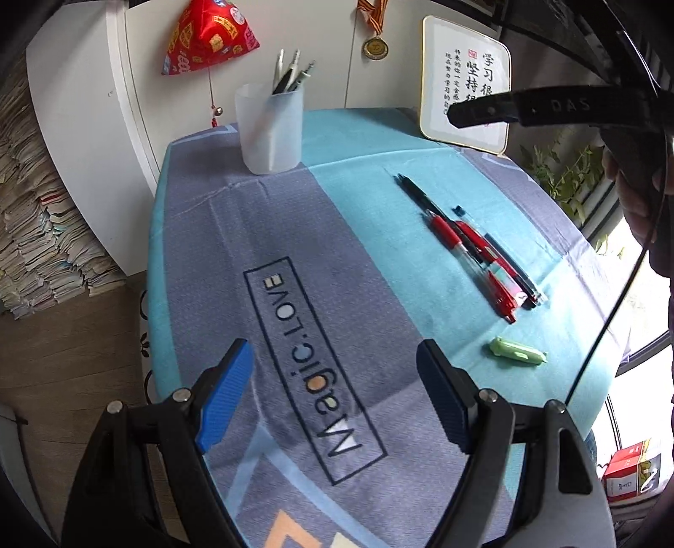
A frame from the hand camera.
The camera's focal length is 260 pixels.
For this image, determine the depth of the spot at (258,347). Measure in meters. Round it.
Approx. 0.16m.
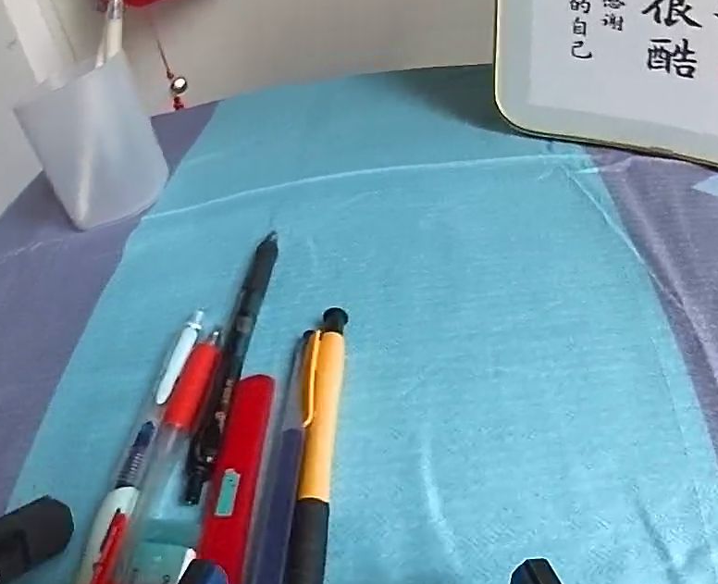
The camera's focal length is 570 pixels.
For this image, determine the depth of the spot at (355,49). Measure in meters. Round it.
Approx. 0.62m.
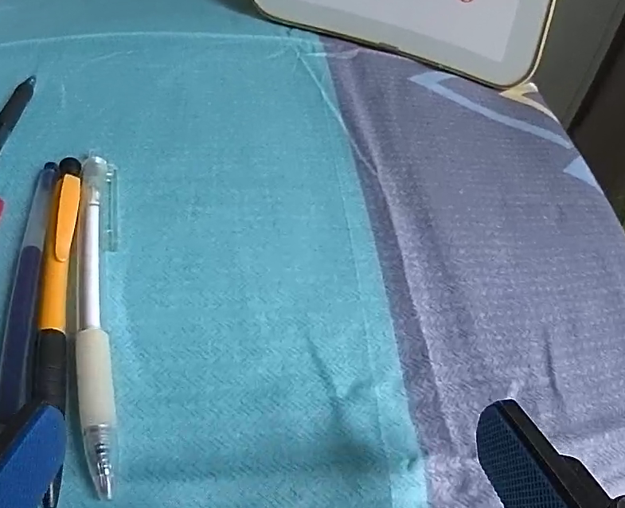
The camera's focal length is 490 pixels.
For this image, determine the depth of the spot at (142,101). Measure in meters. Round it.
Approx. 0.22m.
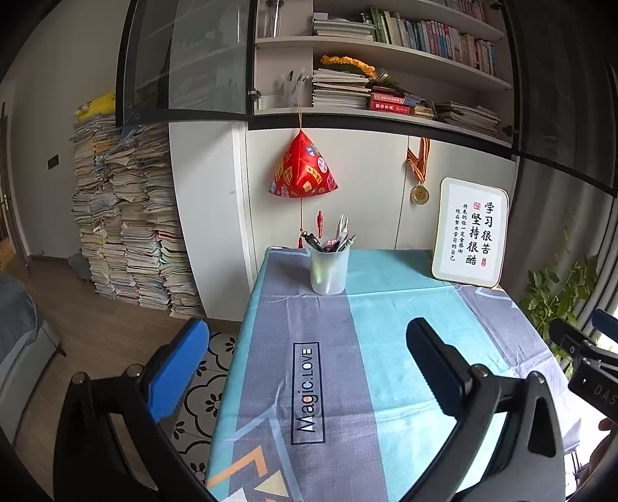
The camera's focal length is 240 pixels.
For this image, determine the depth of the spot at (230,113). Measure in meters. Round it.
Approx. 0.50m.
